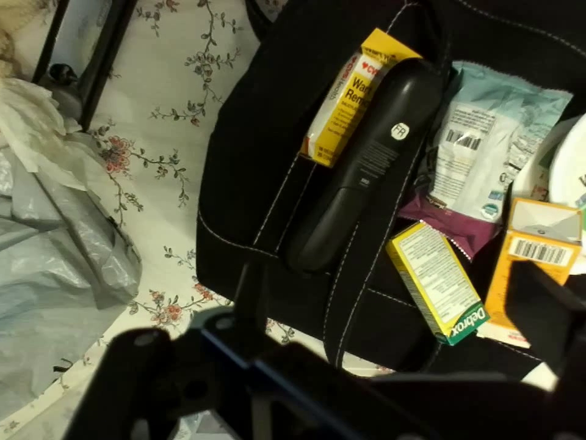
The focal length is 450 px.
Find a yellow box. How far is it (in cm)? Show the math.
Pixel: (342, 103)
Edges: (305, 155), (398, 41)
Size in pixels = √((398 - 305)² + (155 - 41)²) = 147 px
Real size ≈ 11.7 cm
Depth = focal length × real size / size in pixels = 450 × 11.7 / 147 = 35.8 cm
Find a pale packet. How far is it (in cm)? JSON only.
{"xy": [480, 140], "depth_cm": 32.8}
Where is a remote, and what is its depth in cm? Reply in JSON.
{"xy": [367, 159], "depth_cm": 33.8}
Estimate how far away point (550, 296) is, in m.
0.132
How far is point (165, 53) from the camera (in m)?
0.431
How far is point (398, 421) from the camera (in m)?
0.073
